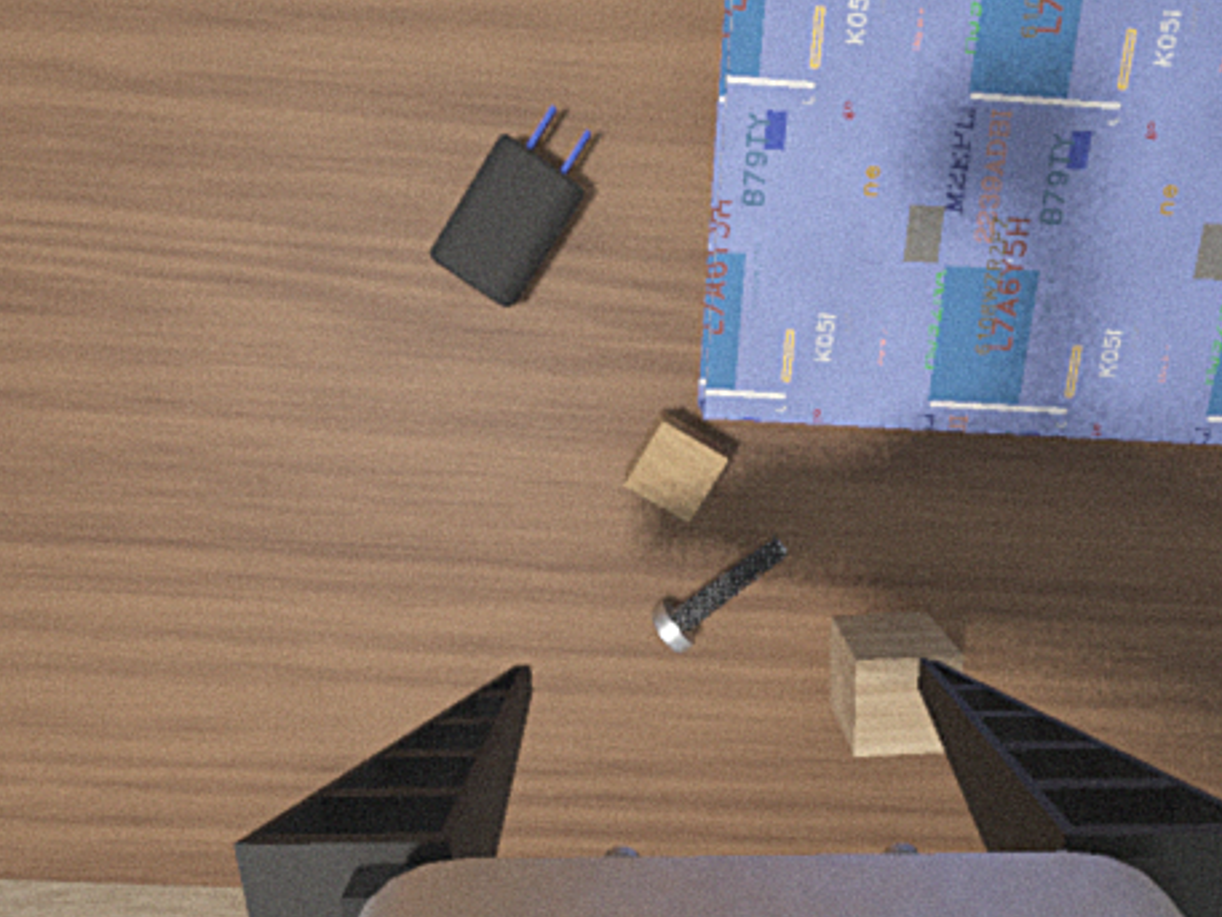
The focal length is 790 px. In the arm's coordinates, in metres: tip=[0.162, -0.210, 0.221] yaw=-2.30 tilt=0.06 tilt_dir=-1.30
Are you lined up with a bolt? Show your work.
Bolt: at (712, 597)
Going straight down, the gripper lands at: (687, 502)
Offset right in the image ≈ 0.007 m
Offset up in the image ≈ -0.031 m
Image right, in the arm's axes = (cos(yaw), sin(yaw)) = (cos(-2.30), sin(-2.30)) = (-0.666, -0.746)
Image up, in the arm's axes = (-sin(yaw), cos(yaw)) = (0.746, -0.666)
Move = offset right × image right + offset up × image up = 0.007 × (-0.666, -0.746) + (-0.031) × (0.746, -0.666) = (-0.028, 0.015) m
New position = tip + move = (0.162, -0.210) + (-0.028, 0.015) = (0.134, -0.195) m
Length of the move = √((-0.028)² + 0.015²) = 0.032 m
Lined up (within 0.02 m)? 0.032 ≥ 0.02, so no
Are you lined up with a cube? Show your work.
Cube: at (675, 466)
Going straight down, the gripper lands at: (687, 502)
Offset right in the image ≈ -0.005 m
Offset up in the image ≈ 0.019 m
Image right, in the arm's axes = (cos(yaw), sin(yaw)) = (cos(-2.30), sin(-2.30)) = (-0.666, -0.746)
Image up, in the arm's axes = (-sin(yaw), cos(yaw)) = (0.746, -0.666)
Move = offset right × image right + offset up × image up = -0.005 × (-0.666, -0.746) + 0.019 × (0.746, -0.666) = (0.018, -0.009) m
New position = tip + move = (0.162, -0.210) + (0.018, -0.009) = (0.180, -0.219) m
Length of the move = √(0.018² + (-0.009)²) = 0.02012 m
Lined up (within 0.02 m)? 0.02012 ≥ 0.02, so no
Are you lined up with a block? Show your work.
Block: at (886, 680)
Going straight down, the gripper lands at: (687, 502)
Offset right in the image ≈ 0.064 m
Offset up in the image ≈ -0.054 m
Image right, in the arm's axes = (cos(yaw), sin(yaw)) = (cos(-2.30), sin(-2.30)) = (-0.666, -0.746)
Image up, in the arm's axes = (-sin(yaw), cos(yaw)) = (0.746, -0.666)
Move = offset right × image right + offset up × image up = 0.064 × (-0.666, -0.746) + (-0.054) × (0.746, -0.666) = (-0.083, -0.012) m
New position = tip + move = (0.162, -0.210) + (-0.083, -0.012) = (0.079, -0.222) m
Length of the move = √((-0.083)² + (-0.012)²) = 0.084 m
Lined up (within 0.02 m)? 0.084 ≥ 0.02, so no
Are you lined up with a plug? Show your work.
Plug: at (509, 217)
Going straight down, the gripper lands at: (687, 502)
Offset right in the image ≈ -0.055 m
Offset up in the image ≈ 0.099 m
Image right, in the arm's axes = (cos(yaw), sin(yaw)) = (cos(-2.30), sin(-2.30)) = (-0.666, -0.746)
Image up, in the arm's axes = (-sin(yaw), cos(yaw)) = (0.746, -0.666)
Move = offset right × image right + offset up × image up = -0.055 × (-0.666, -0.746) + 0.099 × (0.746, -0.666) = (0.110, -0.025) m
New position = tip + move = (0.162, -0.210) + (0.110, -0.025) = (0.272, -0.235) m
Length of the move = √(0.110² + (-0.025)²) = 0.113 m
Lined up (within 0.02 m)? 0.113 ≥ 0.02, so no
